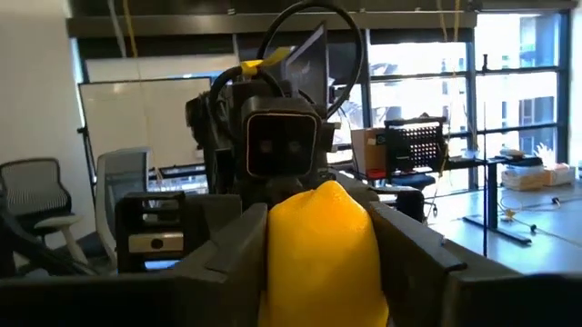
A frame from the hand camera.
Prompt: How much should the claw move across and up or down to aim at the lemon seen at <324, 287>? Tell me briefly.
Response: Roughly 0.1 inches left and 0.4 inches down.

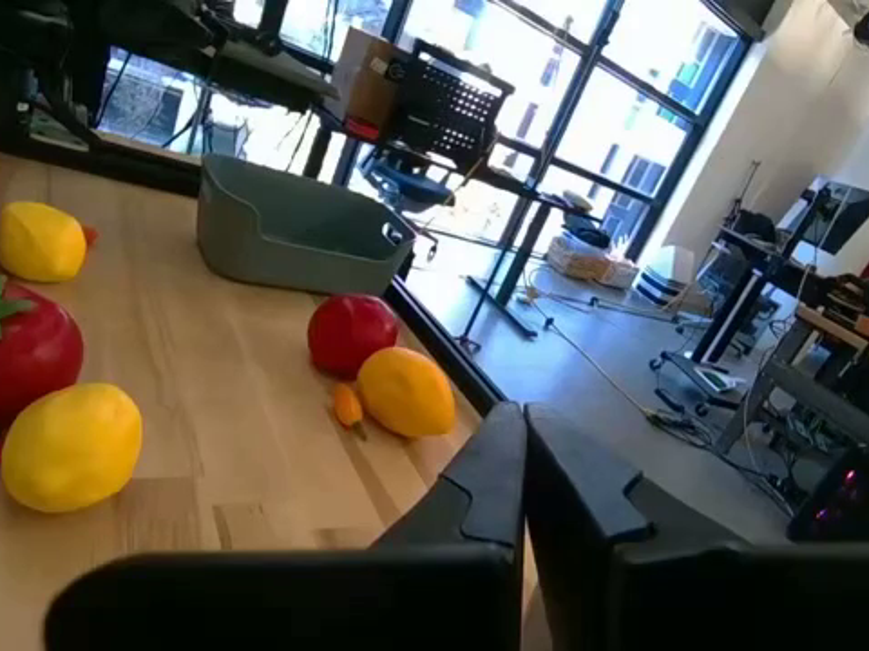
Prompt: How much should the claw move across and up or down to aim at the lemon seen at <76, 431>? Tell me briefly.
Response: Roughly 7.0 inches left and 2.8 inches down.

